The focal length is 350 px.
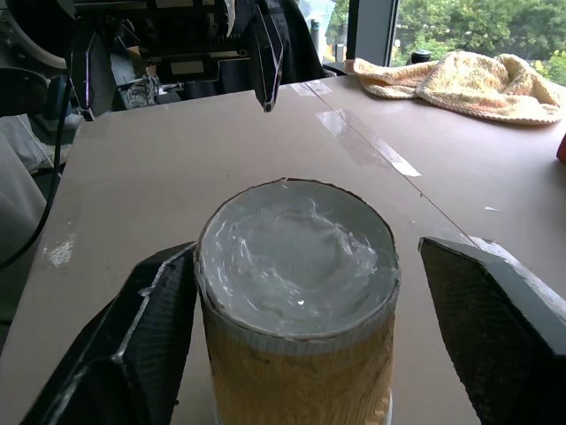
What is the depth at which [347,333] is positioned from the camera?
0.07 meters

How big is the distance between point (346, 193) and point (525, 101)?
536mm

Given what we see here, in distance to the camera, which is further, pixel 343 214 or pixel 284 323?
pixel 343 214

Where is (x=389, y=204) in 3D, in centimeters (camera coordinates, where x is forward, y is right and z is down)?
(35.4, 11.4, -1.1)

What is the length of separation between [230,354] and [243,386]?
0.46 inches

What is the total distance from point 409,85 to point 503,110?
0.510 feet

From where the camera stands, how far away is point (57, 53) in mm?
276

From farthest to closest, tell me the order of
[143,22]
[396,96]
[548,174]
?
[396,96] → [548,174] → [143,22]

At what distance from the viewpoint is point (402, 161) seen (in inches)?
16.21

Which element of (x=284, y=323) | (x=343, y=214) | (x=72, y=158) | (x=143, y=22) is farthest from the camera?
(x=72, y=158)

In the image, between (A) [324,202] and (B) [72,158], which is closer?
(A) [324,202]

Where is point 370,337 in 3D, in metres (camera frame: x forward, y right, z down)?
(0.077, 0.020, 0.027)

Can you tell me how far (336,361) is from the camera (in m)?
0.08

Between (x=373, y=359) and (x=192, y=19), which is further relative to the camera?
(x=192, y=19)

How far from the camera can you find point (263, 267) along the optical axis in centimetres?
8.5

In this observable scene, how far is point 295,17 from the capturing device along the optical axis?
1.03m

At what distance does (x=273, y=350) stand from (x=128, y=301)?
31mm

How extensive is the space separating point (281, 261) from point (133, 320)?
38 millimetres

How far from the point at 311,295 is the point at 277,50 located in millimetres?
136

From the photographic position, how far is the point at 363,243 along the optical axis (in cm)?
9.0

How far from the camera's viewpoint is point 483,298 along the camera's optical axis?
0.232ft

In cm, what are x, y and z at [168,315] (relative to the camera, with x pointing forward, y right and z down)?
(7.3, -2.3, 2.1)

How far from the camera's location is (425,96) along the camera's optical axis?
535mm
